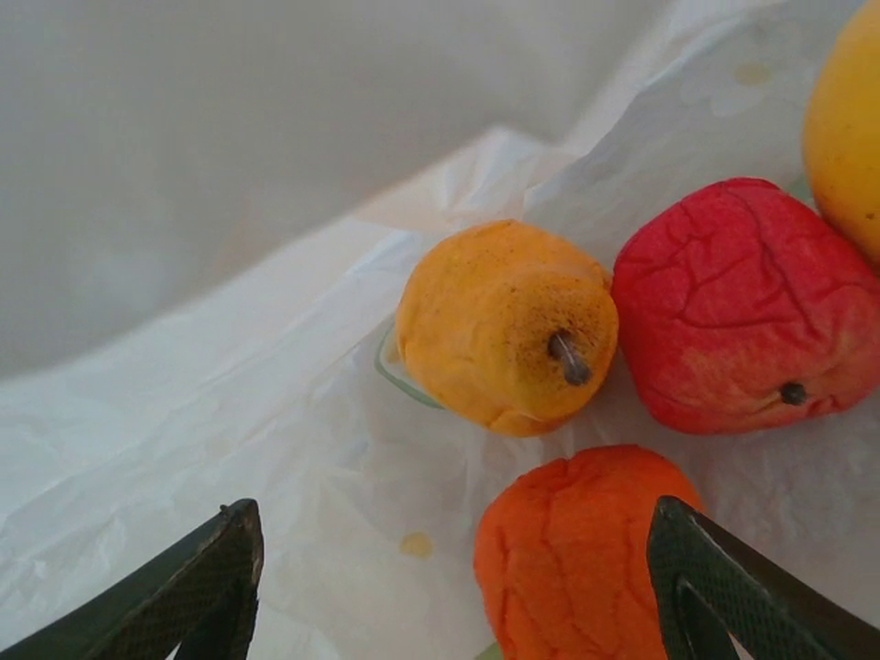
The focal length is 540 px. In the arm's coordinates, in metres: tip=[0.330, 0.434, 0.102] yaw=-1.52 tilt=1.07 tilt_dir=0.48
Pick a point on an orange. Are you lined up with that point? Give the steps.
Orange: at (576, 550)
Going straight down, the gripper lands at: (553, 543)
Offset right in the picture ~ 0.005 m
Offset up in the picture ~ -0.002 m
Picture right, in the arm's axes = (cos(yaw), sin(yaw)) = (cos(-1.52), sin(-1.52)) = (0.051, -0.999)
Picture up, in the arm's axes = (-sin(yaw), cos(yaw)) = (0.999, 0.051)
Move = offset right * picture right + offset up * picture up = 0.005 * (0.051, -0.999) + (-0.002) * (0.999, 0.051) = (-0.002, -0.005) m
Target = tip + move = (0.330, 0.434) + (-0.002, -0.005) = (0.328, 0.429) m
Length of the move = sqrt((-0.002)**2 + (-0.005)**2) = 0.005 m
Lined up (within 0.02 m)? 0.005 < 0.02, so yes
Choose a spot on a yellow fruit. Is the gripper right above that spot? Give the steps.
Yellow fruit: at (846, 125)
Going straight down, the gripper lands at: (553, 543)
Offset right in the picture ~ 0.077 m
Offset up in the picture ~ 0.073 m
Picture right, in the arm's axes = (cos(yaw), sin(yaw)) = (cos(-1.52), sin(-1.52)) = (0.051, -0.999)
Picture up, in the arm's axes = (-sin(yaw), cos(yaw)) = (0.999, 0.051)
Move = offset right * picture right + offset up * picture up = 0.077 * (0.051, -0.999) + 0.073 * (0.999, 0.051) = (0.077, -0.073) m
Target = tip + move = (0.330, 0.434) + (0.077, -0.073) = (0.407, 0.361) m
Length of the move = sqrt(0.077**2 + (-0.073)**2) = 0.106 m
Lined up (within 0.02 m)? 0.106 >= 0.02, so no
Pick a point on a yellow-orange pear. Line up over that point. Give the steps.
Yellow-orange pear: at (503, 323)
Going straight down, the gripper lands at: (553, 543)
Offset right in the picture ~ -0.001 m
Offset up in the picture ~ 0.050 m
Picture right, in the arm's axes = (cos(yaw), sin(yaw)) = (cos(-1.52), sin(-1.52)) = (0.051, -0.999)
Picture up, in the arm's axes = (-sin(yaw), cos(yaw)) = (0.999, 0.051)
Move = offset right * picture right + offset up * picture up = -0.001 * (0.051, -0.999) + 0.050 * (0.999, 0.051) = (0.050, 0.004) m
Target = tip + move = (0.330, 0.434) + (0.050, 0.004) = (0.380, 0.438) m
Length of the move = sqrt(0.050**2 + 0.004**2) = 0.050 m
Already lined up (within 0.02 m)? 0.050 >= 0.02, so no
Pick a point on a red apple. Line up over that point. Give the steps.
Red apple: at (743, 310)
Going straight down, the gripper lands at: (553, 543)
Offset right in the picture ~ 0.049 m
Offset up in the picture ~ 0.045 m
Picture right, in the arm's axes = (cos(yaw), sin(yaw)) = (cos(-1.52), sin(-1.52)) = (0.051, -0.999)
Picture up, in the arm's axes = (-sin(yaw), cos(yaw)) = (0.999, 0.051)
Move = offset right * picture right + offset up * picture up = 0.049 * (0.051, -0.999) + 0.045 * (0.999, 0.051) = (0.047, -0.047) m
Target = tip + move = (0.330, 0.434) + (0.047, -0.047) = (0.377, 0.387) m
Length of the move = sqrt(0.047**2 + (-0.047)**2) = 0.066 m
Already lined up (within 0.02 m)? 0.066 >= 0.02, so no
